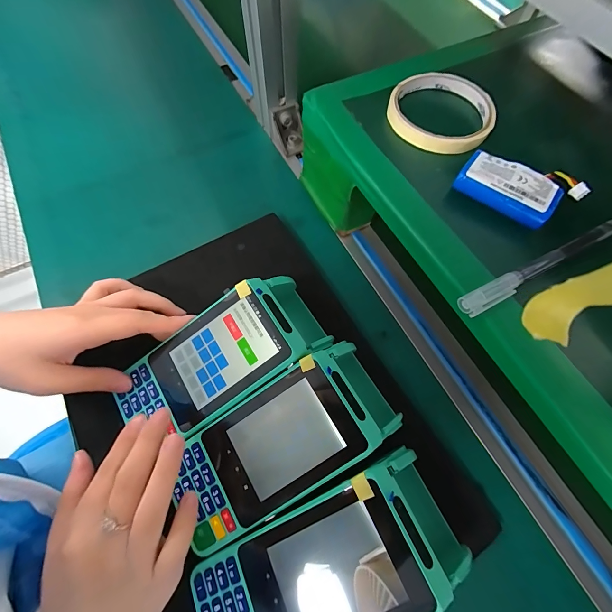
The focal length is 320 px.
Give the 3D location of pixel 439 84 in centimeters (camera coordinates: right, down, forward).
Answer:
(11.9, -19.9, 28.7)

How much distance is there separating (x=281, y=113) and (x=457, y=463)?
406 mm

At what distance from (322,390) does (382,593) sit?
116 millimetres

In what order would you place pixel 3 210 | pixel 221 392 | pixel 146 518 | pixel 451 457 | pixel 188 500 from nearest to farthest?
1. pixel 146 518
2. pixel 188 500
3. pixel 221 392
4. pixel 451 457
5. pixel 3 210

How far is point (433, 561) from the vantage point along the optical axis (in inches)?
7.19

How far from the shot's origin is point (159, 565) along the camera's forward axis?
18.3 cm

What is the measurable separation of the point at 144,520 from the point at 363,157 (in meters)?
0.290

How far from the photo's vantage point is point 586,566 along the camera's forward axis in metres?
0.234

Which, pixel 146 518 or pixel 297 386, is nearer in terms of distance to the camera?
pixel 146 518

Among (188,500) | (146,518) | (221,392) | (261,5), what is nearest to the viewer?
(146,518)

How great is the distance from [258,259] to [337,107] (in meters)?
0.155

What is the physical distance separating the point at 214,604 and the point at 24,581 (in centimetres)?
14.3

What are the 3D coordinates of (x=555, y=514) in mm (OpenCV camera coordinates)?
(192, 161, 247)

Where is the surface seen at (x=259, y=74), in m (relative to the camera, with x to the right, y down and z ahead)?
(-0.052, -0.258, 0.358)

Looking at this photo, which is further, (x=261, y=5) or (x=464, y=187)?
(x=261, y=5)

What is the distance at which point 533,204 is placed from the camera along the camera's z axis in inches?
8.65

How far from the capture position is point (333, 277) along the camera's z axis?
0.337 m

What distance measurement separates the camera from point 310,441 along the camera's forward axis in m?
0.218

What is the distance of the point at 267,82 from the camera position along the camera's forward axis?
356 millimetres

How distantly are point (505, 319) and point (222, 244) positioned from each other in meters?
0.262

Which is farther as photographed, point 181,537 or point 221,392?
point 221,392

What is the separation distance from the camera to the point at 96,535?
0.586 feet

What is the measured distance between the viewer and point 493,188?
0.740 ft
